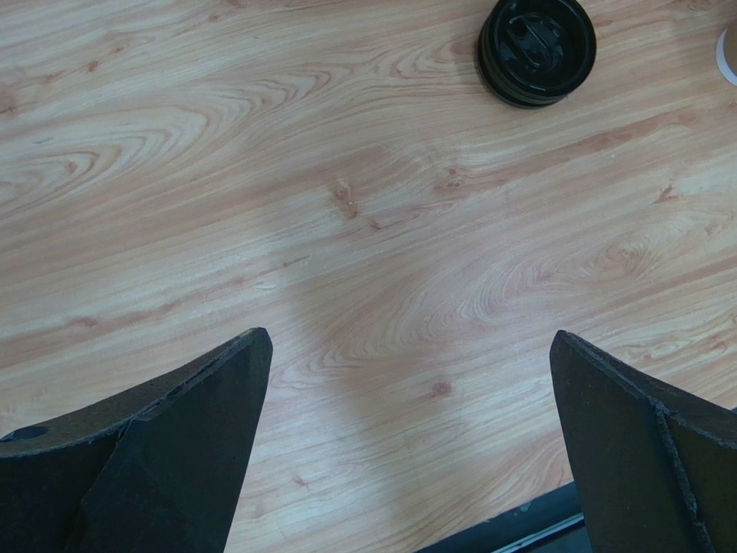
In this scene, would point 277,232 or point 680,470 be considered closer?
point 680,470

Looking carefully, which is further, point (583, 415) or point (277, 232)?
point (277, 232)

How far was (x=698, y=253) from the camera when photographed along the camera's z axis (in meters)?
0.424

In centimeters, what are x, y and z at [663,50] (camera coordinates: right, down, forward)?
(26.6, -20.4, 42.9)

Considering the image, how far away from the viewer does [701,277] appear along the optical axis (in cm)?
42.4

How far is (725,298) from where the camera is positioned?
425 millimetres

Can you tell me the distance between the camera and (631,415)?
9.0 centimetres

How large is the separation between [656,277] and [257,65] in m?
0.380

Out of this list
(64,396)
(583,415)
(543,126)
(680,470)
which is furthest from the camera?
(543,126)

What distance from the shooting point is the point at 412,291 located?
1.328 feet

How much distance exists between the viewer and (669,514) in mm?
77

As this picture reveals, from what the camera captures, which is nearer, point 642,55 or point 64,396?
point 64,396

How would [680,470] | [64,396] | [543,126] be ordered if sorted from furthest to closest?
[543,126] → [64,396] → [680,470]

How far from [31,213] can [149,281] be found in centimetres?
9.6

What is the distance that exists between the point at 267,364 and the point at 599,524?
9.8cm

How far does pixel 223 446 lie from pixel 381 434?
0.299 meters

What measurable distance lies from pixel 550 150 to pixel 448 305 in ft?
0.524

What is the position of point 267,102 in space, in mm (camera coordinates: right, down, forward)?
(-78, -137, 402)

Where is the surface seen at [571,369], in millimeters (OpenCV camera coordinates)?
(53, 24, 126)

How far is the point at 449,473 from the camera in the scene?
40.1 cm

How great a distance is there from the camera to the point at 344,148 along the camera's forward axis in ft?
1.329

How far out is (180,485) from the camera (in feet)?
0.315

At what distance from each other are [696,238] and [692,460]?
436mm
